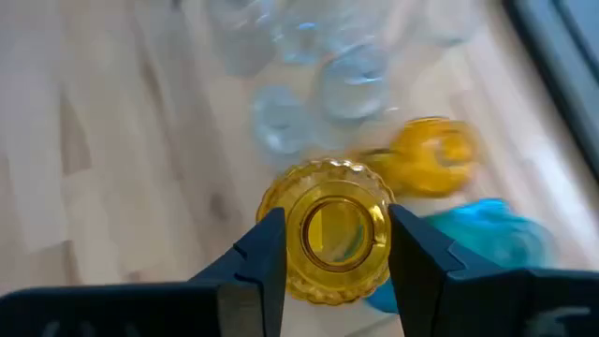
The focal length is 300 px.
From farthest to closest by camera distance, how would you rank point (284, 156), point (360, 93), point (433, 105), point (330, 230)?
1. point (433, 105)
2. point (360, 93)
3. point (284, 156)
4. point (330, 230)

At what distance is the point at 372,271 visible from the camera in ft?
0.32

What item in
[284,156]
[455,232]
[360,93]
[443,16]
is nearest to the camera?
[455,232]

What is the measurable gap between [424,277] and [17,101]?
469 millimetres

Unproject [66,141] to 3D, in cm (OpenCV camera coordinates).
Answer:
(-27.4, -3.1, 34.7)

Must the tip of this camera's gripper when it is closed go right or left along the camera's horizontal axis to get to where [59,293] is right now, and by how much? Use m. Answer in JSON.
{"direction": "left", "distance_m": 0.040}

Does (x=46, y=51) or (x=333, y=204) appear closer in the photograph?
(x=333, y=204)

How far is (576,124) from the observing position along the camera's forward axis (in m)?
0.41

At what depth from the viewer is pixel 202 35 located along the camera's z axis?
34.4 centimetres

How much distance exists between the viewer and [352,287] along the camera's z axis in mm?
98

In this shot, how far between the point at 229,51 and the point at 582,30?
0.50 metres

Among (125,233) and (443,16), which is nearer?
(125,233)

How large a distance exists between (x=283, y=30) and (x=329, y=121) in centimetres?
12.2

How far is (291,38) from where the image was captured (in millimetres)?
355

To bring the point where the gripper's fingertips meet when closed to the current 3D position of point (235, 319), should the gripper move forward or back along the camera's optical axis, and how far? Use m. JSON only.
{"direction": "back", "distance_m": 0.061}

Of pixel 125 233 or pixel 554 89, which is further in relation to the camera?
pixel 554 89

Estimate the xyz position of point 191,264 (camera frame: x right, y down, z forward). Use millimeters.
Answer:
(-125, 104, 334)

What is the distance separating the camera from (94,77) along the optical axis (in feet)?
1.20

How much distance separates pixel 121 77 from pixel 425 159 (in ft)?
1.18

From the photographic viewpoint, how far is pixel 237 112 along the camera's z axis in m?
0.33

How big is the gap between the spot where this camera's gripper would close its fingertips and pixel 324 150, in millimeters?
227

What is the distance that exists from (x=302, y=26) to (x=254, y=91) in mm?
100

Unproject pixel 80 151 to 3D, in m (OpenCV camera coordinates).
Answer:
(-0.257, -0.021, 0.347)

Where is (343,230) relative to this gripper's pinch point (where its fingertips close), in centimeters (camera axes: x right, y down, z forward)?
(0.2, 0.1, -1.1)

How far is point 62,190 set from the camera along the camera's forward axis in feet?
1.10

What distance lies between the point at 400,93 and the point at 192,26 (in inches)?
10.57

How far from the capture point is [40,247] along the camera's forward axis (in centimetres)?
32.2
